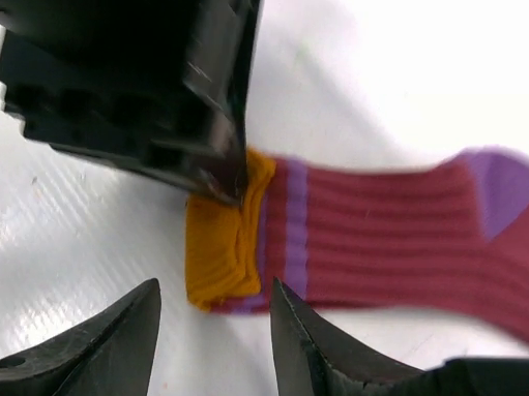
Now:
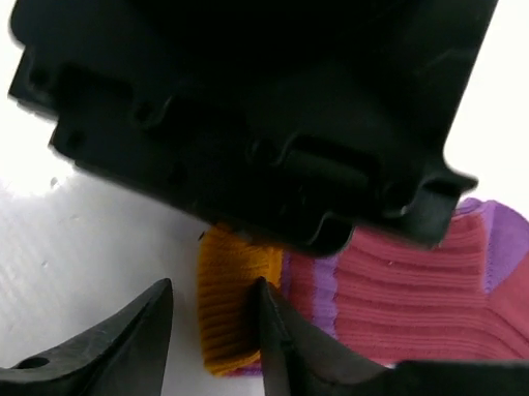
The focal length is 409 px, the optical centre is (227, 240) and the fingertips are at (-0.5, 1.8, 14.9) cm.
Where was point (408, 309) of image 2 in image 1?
[389, 254]
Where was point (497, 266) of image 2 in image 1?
[499, 211]
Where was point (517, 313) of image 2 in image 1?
[527, 257]
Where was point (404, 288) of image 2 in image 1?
[383, 236]
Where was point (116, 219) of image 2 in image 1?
[128, 198]
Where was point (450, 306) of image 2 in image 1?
[440, 251]
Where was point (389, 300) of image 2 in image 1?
[367, 246]
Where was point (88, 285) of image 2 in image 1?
[107, 247]
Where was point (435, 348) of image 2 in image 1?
[423, 289]
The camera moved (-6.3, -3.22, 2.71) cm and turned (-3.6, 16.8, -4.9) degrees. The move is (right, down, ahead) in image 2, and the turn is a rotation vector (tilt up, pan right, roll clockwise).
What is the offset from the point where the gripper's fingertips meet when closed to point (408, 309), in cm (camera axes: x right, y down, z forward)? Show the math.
In image 1: (389, 254)
Lens distortion: small
Without the rotation = (389, 254) rotated by (3.6, -16.8, 4.9) degrees = (261, 236)
Parallax in x = 261 - 408 = -147 px
Pixels from centre = 261 - 227 = 34 px
Depth = (focal length * move right - pixels from centre * move ahead) / parallax = (409 * (-6.3) - 34 * 2.71) / (-147) = (-2576.7 - 92.14) / (-147) = -2668.84 / (-147) = 18.2 cm
Right of the camera = (x - centre x) * depth / focal length = (408 - 227) * 18.2 / 409 = 8.1 cm
Down from the camera = (y - centre y) * depth / focal length = (309 - 240) * 18.2 / 409 = 3.1 cm
From the fingertips = (right, down, depth) - fingertips = (8.1, 3.1, 18.2) - (-0.5, 1.8, 14.9) = (8.6, 1.3, 3.3) cm
Between the fingers? no
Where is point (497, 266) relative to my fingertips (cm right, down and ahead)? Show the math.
In image 1: (499, 211)
Lens distortion: small
Without the rotation = (499, 211) rotated by (3.6, -16.8, 4.9) degrees = (354, 206)
Parallax in x = 354 - 497 = -143 px
Pixels from centre = 354 - 227 = 127 px
Depth = (focal length * move right - pixels from centre * move ahead) / parallax = (409 * (-6.3) - 127 * 2.71) / (-143) = (-2576.7 - 344.17) / (-143) = -2920.87 / (-143) = 20.4 cm
Right of the camera = (x - centre x) * depth / focal length = (497 - 227) * 20.4 / 409 = 13.5 cm
Down from the camera = (y - centre y) * depth / focal length = (266 - 240) * 20.4 / 409 = 1.3 cm
From the fingertips = (right, down, depth) - fingertips = (13.5, 1.3, 20.4) - (-0.5, 1.8, 14.9) = (14.0, -0.5, 5.5) cm
Between the fingers? no
